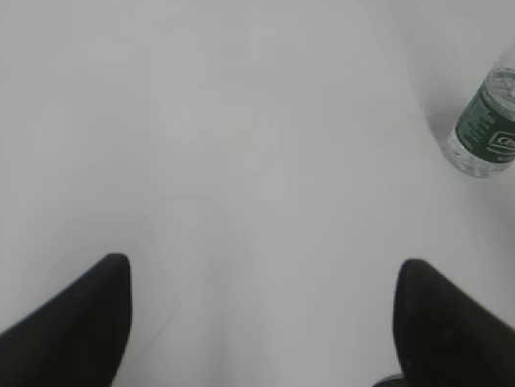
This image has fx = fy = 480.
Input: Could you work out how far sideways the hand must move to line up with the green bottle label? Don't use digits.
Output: Right one hundred eighty-nine millimetres.
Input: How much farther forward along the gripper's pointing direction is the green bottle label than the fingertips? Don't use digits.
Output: Two hundred eighty-two millimetres.
